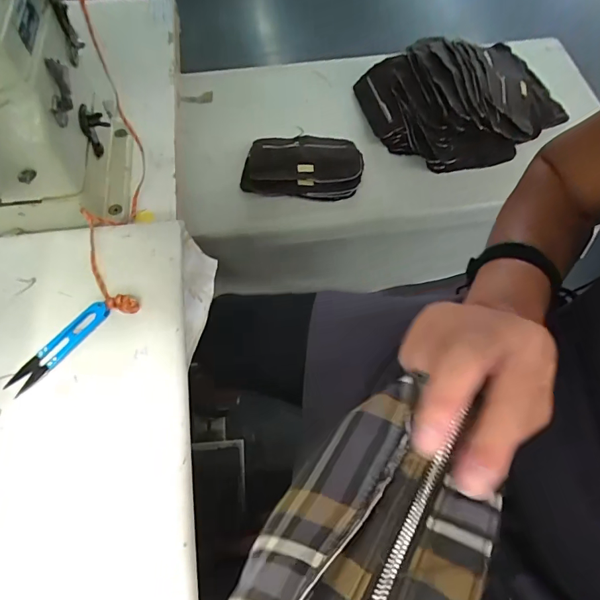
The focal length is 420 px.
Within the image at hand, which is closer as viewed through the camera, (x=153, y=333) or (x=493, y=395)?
(x=493, y=395)

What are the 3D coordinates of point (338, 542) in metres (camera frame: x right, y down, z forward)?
(0.016, 0.102, 0.176)

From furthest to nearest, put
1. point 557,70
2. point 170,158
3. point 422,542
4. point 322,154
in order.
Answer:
point 557,70 > point 322,154 > point 170,158 > point 422,542

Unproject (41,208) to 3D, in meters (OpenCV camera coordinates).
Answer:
(-0.251, -0.089, 0.404)

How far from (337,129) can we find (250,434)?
2.765 ft

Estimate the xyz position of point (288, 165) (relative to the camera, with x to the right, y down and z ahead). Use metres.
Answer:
(-0.021, -0.241, 0.751)

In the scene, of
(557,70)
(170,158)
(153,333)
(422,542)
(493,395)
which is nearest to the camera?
(422,542)

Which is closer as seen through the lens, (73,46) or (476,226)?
(73,46)

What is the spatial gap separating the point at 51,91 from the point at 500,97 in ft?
2.370

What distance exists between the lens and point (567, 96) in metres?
0.937

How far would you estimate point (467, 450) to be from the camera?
21.0 centimetres

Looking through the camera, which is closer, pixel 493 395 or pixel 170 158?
pixel 493 395

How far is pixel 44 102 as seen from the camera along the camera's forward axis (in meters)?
0.343

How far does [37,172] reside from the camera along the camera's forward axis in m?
0.366

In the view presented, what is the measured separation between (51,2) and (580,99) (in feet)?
3.429

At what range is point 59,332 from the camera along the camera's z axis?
377 mm

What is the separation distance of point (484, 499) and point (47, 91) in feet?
1.394

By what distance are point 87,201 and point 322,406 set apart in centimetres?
39.9

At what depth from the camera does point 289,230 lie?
720 millimetres

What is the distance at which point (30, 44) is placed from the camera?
343 millimetres

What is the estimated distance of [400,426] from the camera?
0.226m

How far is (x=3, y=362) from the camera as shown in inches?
14.37

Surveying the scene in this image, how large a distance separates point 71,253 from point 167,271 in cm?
9.3
